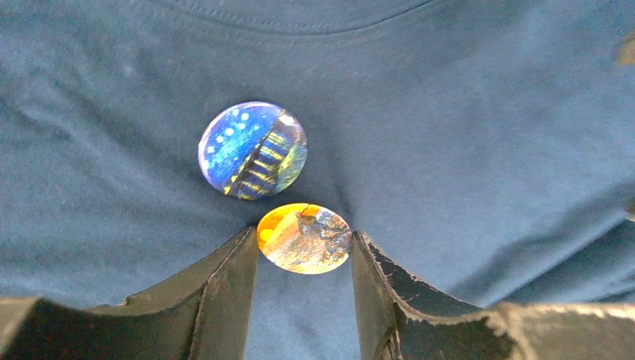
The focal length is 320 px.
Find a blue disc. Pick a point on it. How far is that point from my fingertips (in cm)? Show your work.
Where the fingertips would meet: pixel (305, 234), depth ≈ 14.8 cm
Blue disc: pixel (252, 145), depth ≈ 12.8 cm
Ahead = object depth - fingertip depth = 12.8 - 14.8 = -2.0 cm
Right of the fingertips ≈ -2.0 cm
Down from the fingertips ≈ -3.8 cm
Total distance = sqrt(ahead^2 + right^2 + down^2) = sqrt((-2.0)^2 + (-2.0)^2 + (-3.8)^2) = 4.7 cm
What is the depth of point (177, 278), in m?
0.087
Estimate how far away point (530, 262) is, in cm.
21.4
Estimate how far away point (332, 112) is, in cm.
13.4
